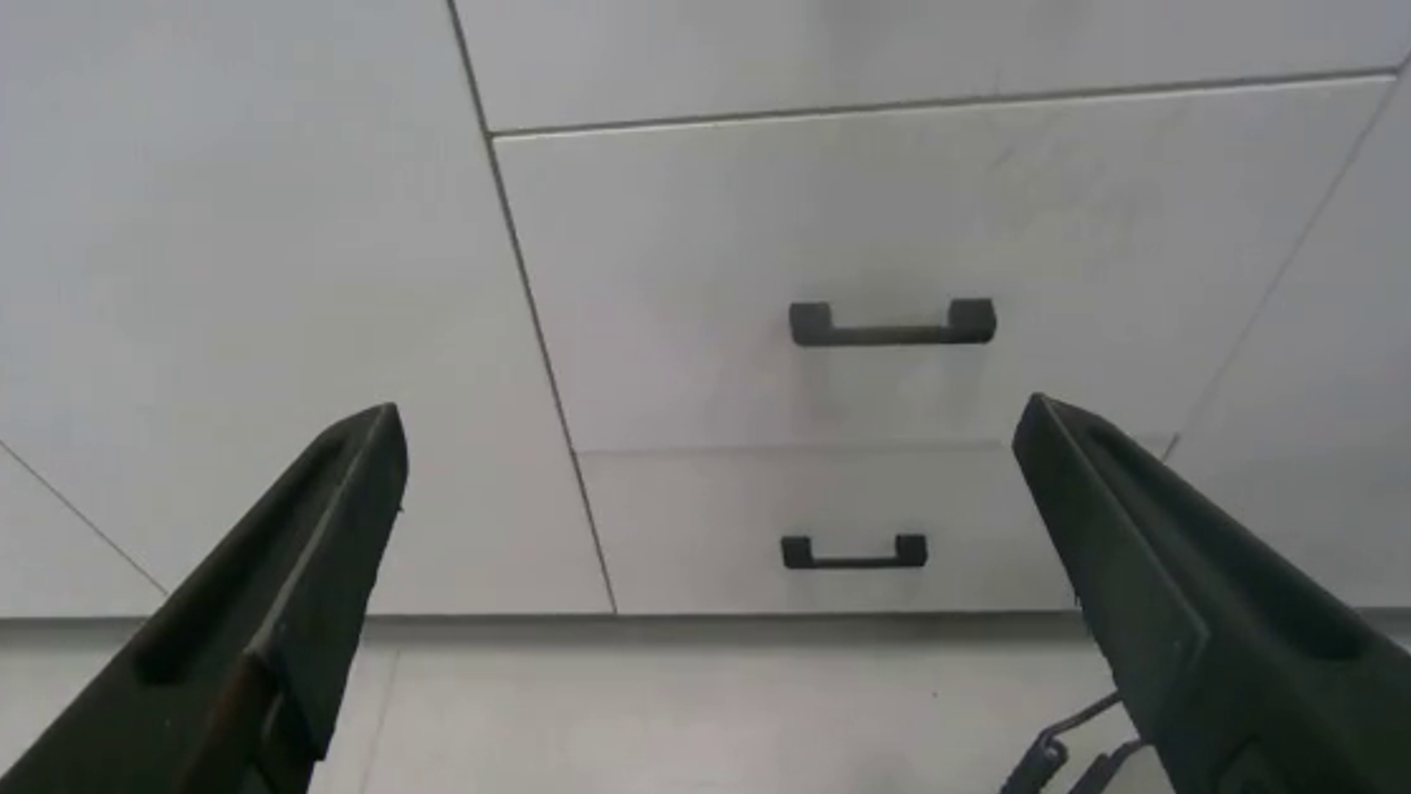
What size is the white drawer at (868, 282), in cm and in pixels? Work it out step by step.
Actual size ≈ 39.2 cm
Edge pixels: (538, 305), (1284, 255)
Size in pixels = √((1284 - 538)² + (305 - 255)²) = 748 px
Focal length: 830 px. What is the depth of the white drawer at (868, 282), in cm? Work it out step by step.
Distance = focal length × actual size / size in pixels = 830 × 39.2 / 748 = 43.5 cm
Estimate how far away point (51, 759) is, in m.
0.070
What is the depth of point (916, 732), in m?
0.730
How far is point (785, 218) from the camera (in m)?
0.414
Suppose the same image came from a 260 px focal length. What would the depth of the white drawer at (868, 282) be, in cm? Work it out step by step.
Distance = focal length × actual size / size in pixels = 260 × 39.2 / 748 = 13.6 cm
